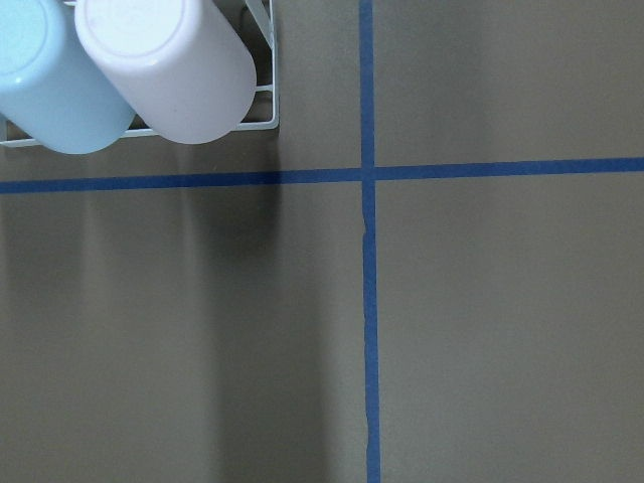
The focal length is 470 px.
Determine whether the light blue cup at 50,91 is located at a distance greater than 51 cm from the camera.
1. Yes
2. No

2

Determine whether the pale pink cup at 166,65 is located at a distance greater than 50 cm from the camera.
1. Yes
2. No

2

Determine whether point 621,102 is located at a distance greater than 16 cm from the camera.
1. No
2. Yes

2

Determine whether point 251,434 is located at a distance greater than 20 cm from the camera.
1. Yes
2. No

1

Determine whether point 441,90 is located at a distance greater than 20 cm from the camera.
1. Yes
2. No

1

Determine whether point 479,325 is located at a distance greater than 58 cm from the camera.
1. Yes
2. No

2

